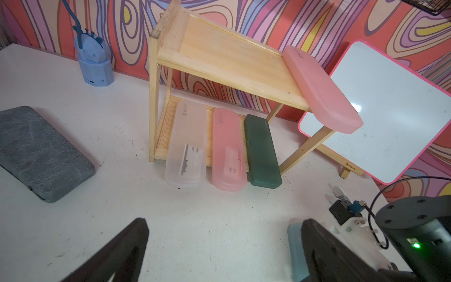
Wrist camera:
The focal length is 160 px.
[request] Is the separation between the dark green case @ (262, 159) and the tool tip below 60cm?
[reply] Yes
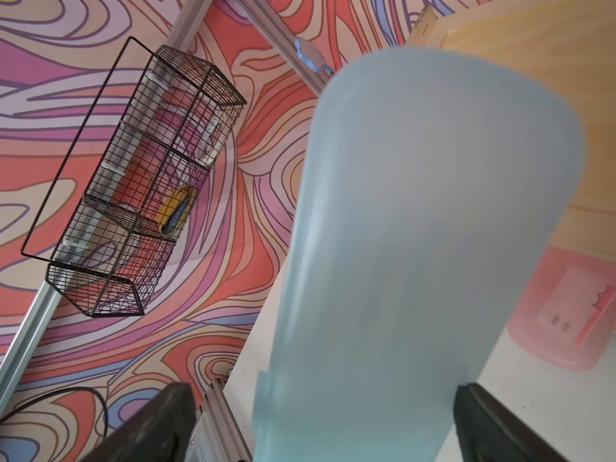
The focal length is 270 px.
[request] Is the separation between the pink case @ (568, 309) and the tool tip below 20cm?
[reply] No
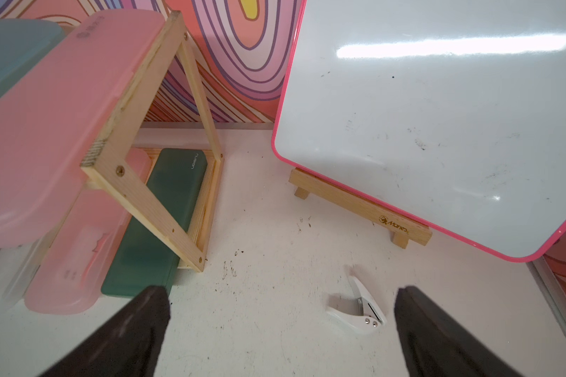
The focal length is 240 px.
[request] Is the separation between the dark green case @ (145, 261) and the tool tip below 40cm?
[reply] Yes
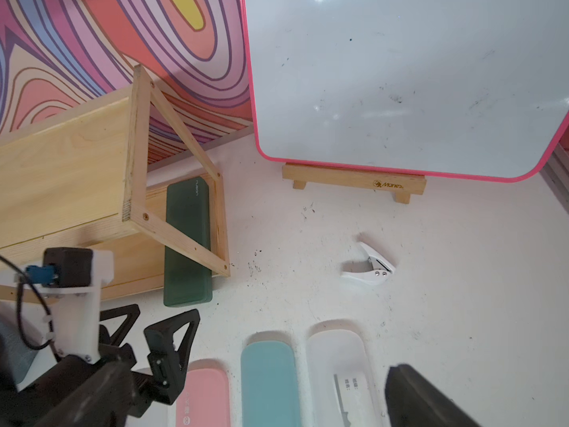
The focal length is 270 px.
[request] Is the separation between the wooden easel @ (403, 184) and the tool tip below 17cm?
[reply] No
